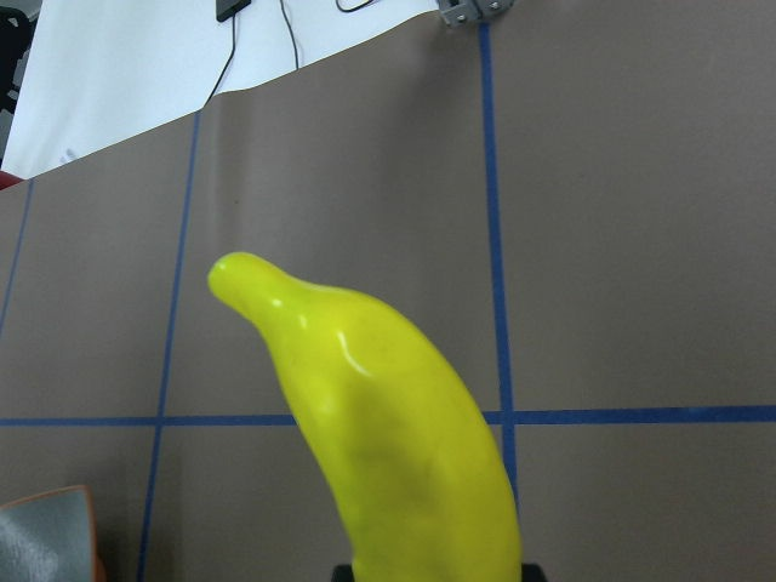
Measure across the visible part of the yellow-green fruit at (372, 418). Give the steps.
True size ~ 3.7 cm
Endpoints: (311, 449), (458, 375)
Size in pixels = sqrt((458 - 311)**2 + (449 - 375)**2) = 165 px
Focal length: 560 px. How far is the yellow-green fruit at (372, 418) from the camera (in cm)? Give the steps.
Depth = focal length * true size / size in pixels = 560 * 3.7 / 165 = 12.6 cm
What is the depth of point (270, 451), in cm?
53.2
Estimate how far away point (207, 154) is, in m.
0.700
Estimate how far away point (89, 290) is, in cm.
76.3
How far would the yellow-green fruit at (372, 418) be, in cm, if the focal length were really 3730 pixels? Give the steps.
Depth = focal length * true size / size in pixels = 3730 * 3.7 / 165 = 83.6 cm
